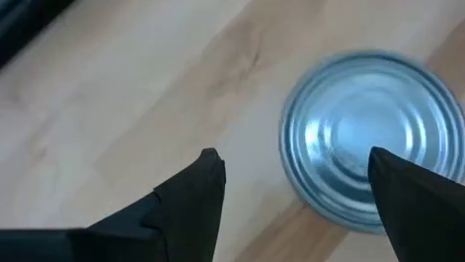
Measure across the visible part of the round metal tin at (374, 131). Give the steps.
Real size ≈ 9.4 cm
Edge pixels: (293, 184), (446, 86)
Apparent size = √((446 − 293)² + (184 − 86)²) = 182 px
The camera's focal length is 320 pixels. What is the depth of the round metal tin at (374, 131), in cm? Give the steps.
Depth = focal length × real size ÷ apparent size = 320 × 9.4 ÷ 182 = 16.5 cm
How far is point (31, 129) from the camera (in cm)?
20.4
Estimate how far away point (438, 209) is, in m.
0.07
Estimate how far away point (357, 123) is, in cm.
17.3
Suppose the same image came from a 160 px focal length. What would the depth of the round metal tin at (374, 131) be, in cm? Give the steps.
Depth = focal length × real size ÷ apparent size = 160 × 9.4 ÷ 182 = 8.3 cm
